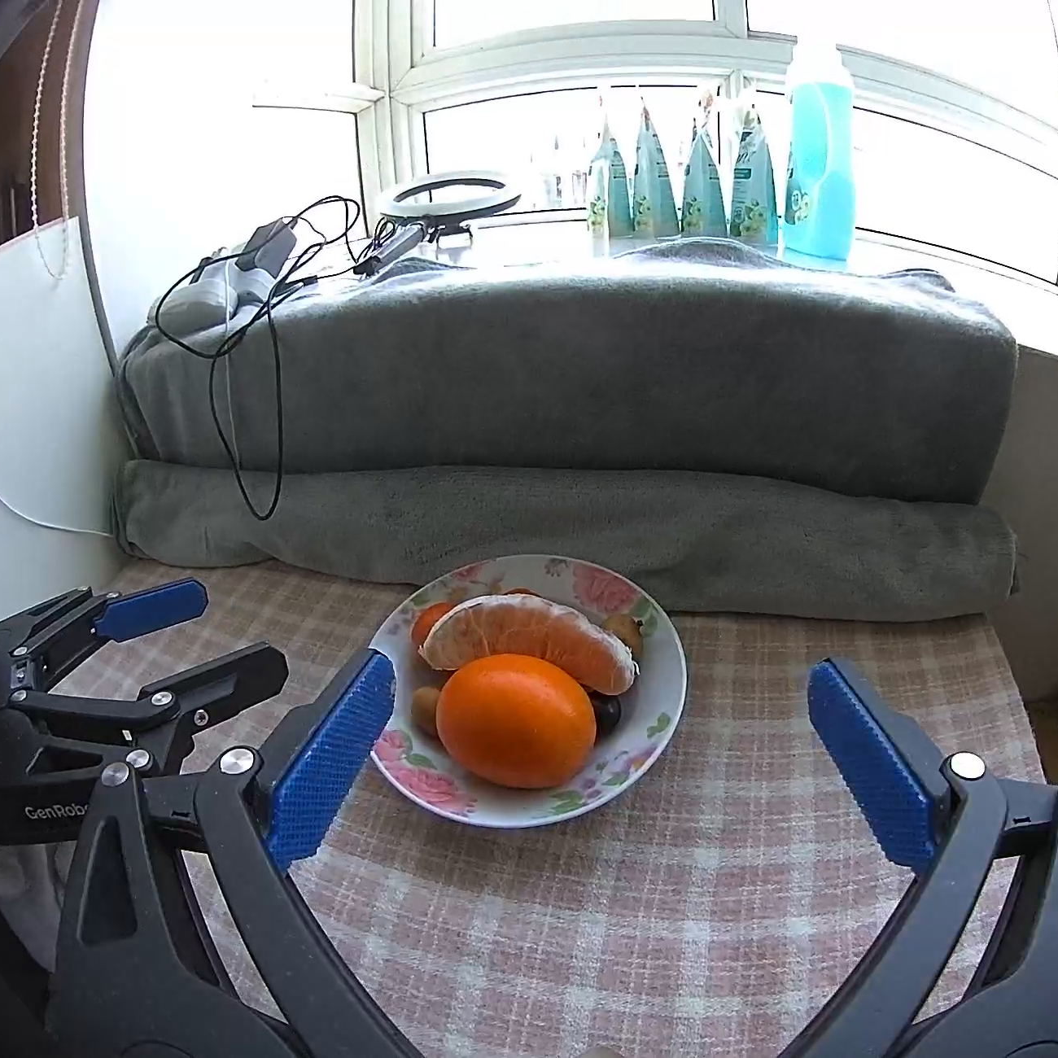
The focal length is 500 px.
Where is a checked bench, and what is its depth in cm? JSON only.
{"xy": [676, 911], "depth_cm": 17.3}
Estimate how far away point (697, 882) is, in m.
0.18
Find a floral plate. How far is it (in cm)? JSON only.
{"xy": [661, 708], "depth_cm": 23.6}
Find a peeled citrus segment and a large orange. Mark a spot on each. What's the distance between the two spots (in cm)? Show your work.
Peeled citrus segment: at (531, 631), depth: about 24.7 cm
Large orange: at (513, 719), depth: about 19.8 cm
Difference across the image: about 2.8 cm
Depth difference = 24.7 - 19.8 = 4.9 cm
Distance = sqrt(difference across the image^2 + depth difference^2) = sqrt(2.8^2 + 4.9^2) = 5.6 cm
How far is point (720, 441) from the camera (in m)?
0.31
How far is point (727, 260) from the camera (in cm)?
30.7
